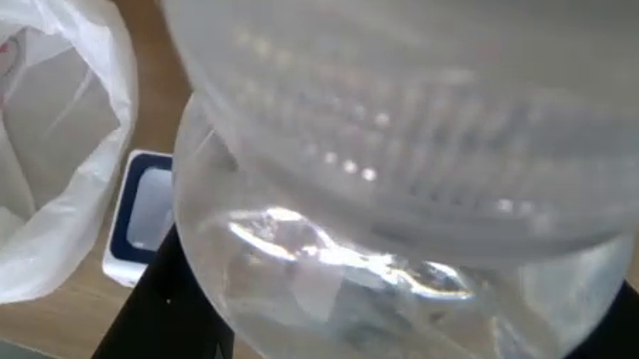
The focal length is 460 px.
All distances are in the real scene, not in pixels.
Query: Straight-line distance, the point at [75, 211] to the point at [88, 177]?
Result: approximately 0.030 m
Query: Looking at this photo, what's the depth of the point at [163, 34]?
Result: approximately 0.515 m
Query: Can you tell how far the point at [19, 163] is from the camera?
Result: approximately 0.457 m
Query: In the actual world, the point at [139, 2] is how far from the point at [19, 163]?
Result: approximately 0.224 m
